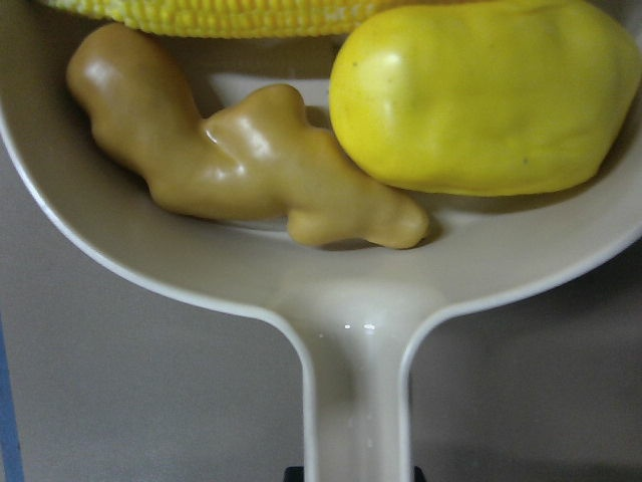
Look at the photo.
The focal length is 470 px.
(1) Find the depth of the point at (484, 100).
(A) 131 mm
(B) 201 mm
(C) 56 mm
(D) 86 mm
Solution: A
(2) Where along the depth axis is the tan ginger root located at (241, 171), counting from the camera?
(A) 161 mm
(B) 238 mm
Solution: A
(3) the depth at the point at (605, 143)?
(A) 66 mm
(B) 653 mm
(C) 141 mm
(D) 304 mm
Solution: C
(4) From the camera, how far is the point at (49, 225)?
(A) 202 mm
(B) 96 mm
Solution: A
(5) Compute the depth of the point at (234, 350) in camera coordinates.
(A) 569 mm
(B) 206 mm
(C) 406 mm
(D) 289 mm
Solution: B
(6) What's the camera's distance to the point at (104, 454)?
(A) 124 mm
(B) 222 mm
Solution: B
